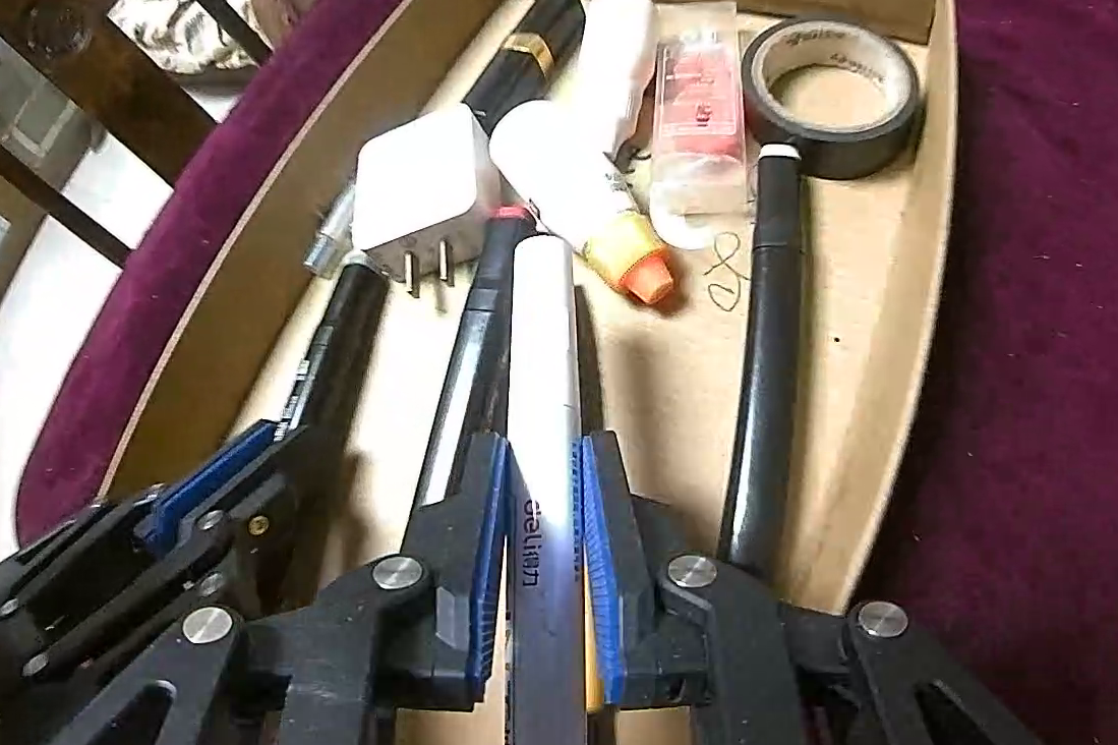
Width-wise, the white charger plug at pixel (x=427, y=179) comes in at 5.1 centimetres.
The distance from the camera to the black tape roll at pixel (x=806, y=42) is 18.4 centimetres.
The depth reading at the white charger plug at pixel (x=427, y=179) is 19.6 centimetres.
